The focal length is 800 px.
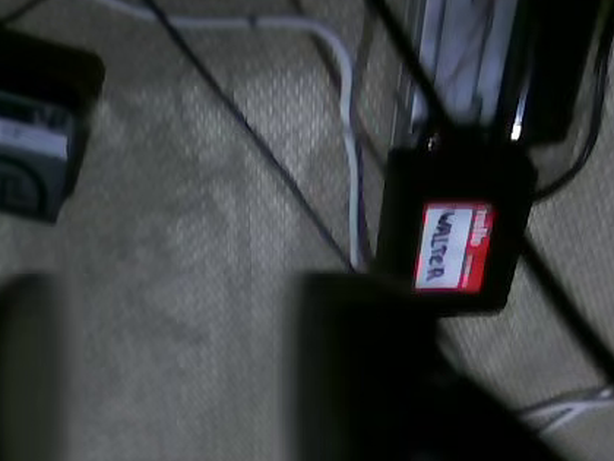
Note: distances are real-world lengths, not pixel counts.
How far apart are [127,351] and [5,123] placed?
10.67 inches

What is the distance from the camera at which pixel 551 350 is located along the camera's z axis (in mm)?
833

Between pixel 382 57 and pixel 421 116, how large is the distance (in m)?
0.054

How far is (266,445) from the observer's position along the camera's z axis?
840 millimetres

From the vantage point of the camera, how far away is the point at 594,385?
863 mm

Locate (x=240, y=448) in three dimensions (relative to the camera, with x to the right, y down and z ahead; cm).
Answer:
(-7.2, 23.6, 83.9)

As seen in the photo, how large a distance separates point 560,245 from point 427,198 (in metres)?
0.218

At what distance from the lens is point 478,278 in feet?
2.102

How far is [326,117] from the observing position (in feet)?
2.159

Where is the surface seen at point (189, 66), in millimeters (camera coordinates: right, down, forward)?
(-93, -124, 626)

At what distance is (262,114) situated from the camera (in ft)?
2.144

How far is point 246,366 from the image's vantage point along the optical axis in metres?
0.784

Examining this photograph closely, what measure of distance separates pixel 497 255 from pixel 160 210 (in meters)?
0.278

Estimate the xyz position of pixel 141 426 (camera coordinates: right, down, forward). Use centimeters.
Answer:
(-17.7, 20.8, 81.4)

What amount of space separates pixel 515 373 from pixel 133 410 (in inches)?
15.65

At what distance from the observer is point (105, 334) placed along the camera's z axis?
75.0 centimetres

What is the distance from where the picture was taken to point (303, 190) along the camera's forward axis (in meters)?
0.689

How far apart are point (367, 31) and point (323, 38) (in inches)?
1.28
